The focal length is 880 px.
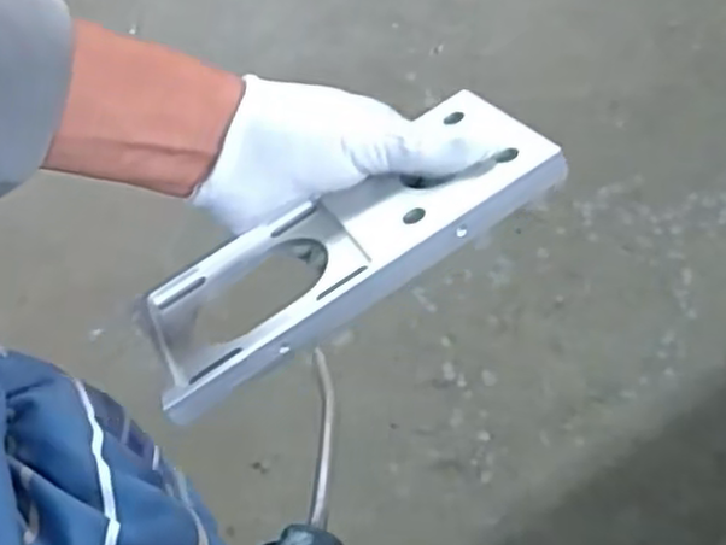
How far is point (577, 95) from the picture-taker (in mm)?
1095

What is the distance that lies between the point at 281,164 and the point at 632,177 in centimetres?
74.1

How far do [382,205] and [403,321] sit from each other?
0.615 meters

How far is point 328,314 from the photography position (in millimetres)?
369

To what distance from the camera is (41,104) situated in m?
0.356

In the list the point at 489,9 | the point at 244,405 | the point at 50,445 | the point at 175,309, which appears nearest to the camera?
the point at 50,445

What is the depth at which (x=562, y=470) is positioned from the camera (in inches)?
36.40

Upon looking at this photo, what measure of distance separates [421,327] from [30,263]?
1.602ft

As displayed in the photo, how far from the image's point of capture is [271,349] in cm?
36.7

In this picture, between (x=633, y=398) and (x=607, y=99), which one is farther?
(x=607, y=99)

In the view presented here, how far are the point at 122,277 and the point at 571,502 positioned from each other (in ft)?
1.955

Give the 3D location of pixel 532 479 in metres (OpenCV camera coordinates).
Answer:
(0.177, 0.216, 0.926)

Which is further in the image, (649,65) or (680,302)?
(649,65)

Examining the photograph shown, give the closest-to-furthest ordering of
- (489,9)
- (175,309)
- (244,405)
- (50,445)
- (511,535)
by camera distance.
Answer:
1. (50,445)
2. (175,309)
3. (511,535)
4. (244,405)
5. (489,9)

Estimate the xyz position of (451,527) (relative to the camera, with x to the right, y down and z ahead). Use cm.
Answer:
(9.1, 26.2, 91.2)

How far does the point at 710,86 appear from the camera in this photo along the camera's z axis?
3.520 feet

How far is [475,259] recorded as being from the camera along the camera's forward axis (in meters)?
1.025

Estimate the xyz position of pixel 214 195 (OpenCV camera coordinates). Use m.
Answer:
(-0.069, -0.036, 0.406)

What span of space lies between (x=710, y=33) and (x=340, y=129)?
0.867 metres

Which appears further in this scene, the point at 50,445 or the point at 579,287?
the point at 579,287

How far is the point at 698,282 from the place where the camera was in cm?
97.9

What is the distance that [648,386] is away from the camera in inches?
37.13

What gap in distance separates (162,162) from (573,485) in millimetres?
664
